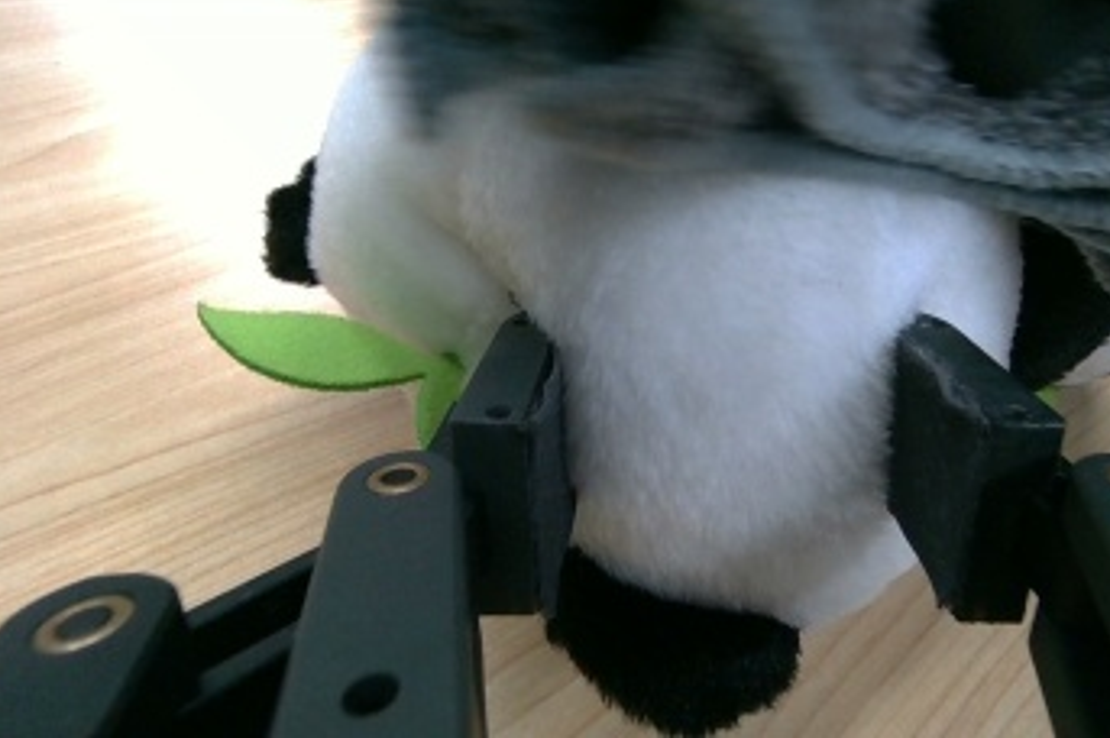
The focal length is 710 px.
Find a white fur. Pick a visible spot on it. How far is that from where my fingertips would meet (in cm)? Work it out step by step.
Where the fingertips would meet: pixel (710, 396), depth ≈ 11.4 cm
White fur: pixel (723, 286), depth ≈ 9.4 cm
Forward = object depth - fingertip depth = 9.4 - 11.4 = -2.0 cm
Right of the fingertips ≈ 0.0 cm
Down from the fingertips ≈ -1.6 cm
Distance = sqrt(forward^2 + right^2 + down^2) = sqrt((-2.0)^2 + 0.0^2 + (-1.6)^2) = 2.6 cm
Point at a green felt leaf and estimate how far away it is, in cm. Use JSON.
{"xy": [315, 351], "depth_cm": 12.8}
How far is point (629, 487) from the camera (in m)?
0.10
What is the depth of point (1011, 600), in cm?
7.4
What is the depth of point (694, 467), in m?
0.10
